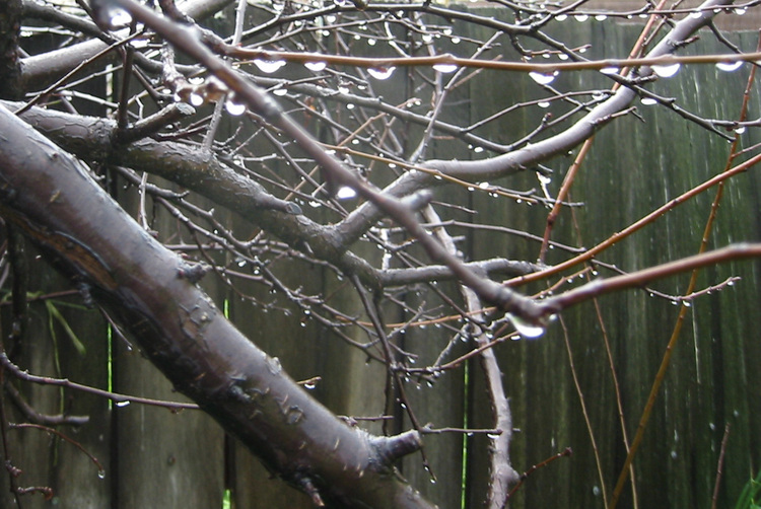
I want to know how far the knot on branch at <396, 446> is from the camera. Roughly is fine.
About 0.57 m
